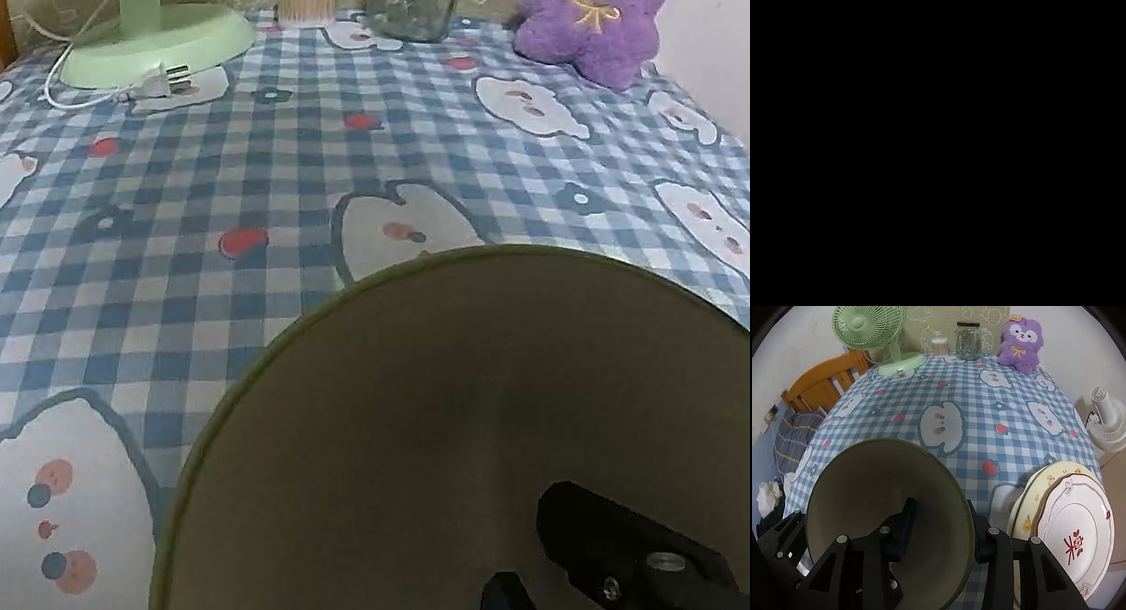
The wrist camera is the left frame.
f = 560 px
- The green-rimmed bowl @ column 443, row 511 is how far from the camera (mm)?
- 109 millimeters
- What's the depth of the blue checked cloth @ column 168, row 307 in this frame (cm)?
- 22.4 centimeters
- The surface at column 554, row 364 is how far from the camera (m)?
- 0.108 meters
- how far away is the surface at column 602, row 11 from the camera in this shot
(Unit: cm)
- 43.8 centimeters
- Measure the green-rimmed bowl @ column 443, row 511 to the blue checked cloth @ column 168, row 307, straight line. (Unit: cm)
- 15.9 centimeters
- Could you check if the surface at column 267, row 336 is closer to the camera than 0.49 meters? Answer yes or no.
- yes
